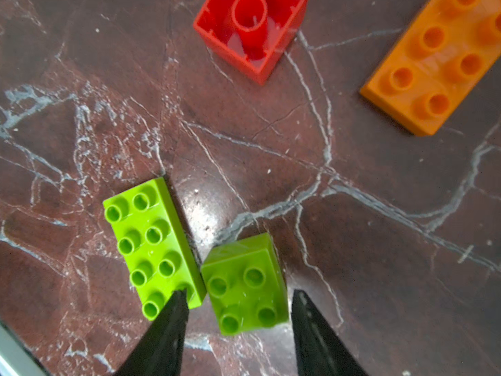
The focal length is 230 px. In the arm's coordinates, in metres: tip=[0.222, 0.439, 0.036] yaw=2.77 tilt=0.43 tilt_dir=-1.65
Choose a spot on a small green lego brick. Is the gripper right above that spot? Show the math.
Small green lego brick: at (245, 285)
Where the gripper would land: (240, 296)
Gap right in the picture ≈ 0.003 m
Gap up in the picture ≈ 0.004 m
Picture right, in the arm's axes = (cos(yaw), sin(yaw)) = (cos(2.77), sin(2.77)) = (-0.932, 0.363)
Picture up, in the arm's axes = (-sin(yaw), cos(yaw)) = (-0.363, -0.932)
Move = gap right × picture right + gap up × picture up = 0.003 × (-0.932, 0.363) + 0.004 × (-0.363, -0.932) = (-0.004, -0.003) m
New position = tip + move = (0.222, 0.439) + (-0.004, -0.003) = (0.218, 0.436) m
Distance to move = √((-0.004)² + (-0.003)²) = 0.005 m
Lined up (within 0.02 m)? 0.005 < 0.02, so yes
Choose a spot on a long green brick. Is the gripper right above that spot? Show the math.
Long green brick: at (153, 242)
Where the gripper would land: (240, 296)
Gap right in the picture ≈ -0.043 m
Gap up in the picture ≈ 0.017 m
Picture right, in the arm's axes = (cos(yaw), sin(yaw)) = (cos(2.77), sin(2.77)) = (-0.932, 0.363)
Picture up, in the arm's axes = (-sin(yaw), cos(yaw)) = (-0.363, -0.932)
Move = gap right × picture right + gap up × picture up = -0.043 × (-0.932, 0.363) + 0.017 × (-0.363, -0.932) = (0.034, -0.031) m
New position = tip + move = (0.222, 0.439) + (0.034, -0.031) = (0.256, 0.408) m
Distance to move = √(0.034² + (-0.031)²) = 0.046 m
Lined up (within 0.02 m)? 0.046 ≥ 0.02, so no
